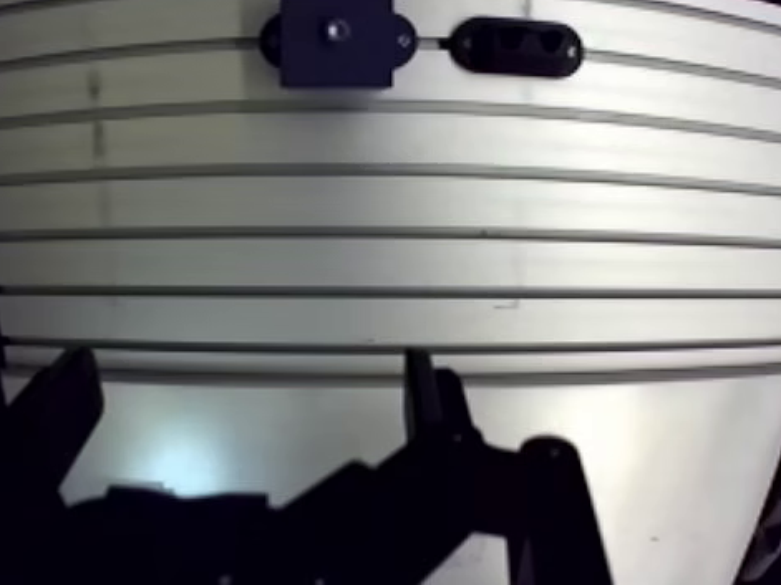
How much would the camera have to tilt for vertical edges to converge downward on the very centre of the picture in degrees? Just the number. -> 17
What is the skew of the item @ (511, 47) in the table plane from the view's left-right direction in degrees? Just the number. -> 2
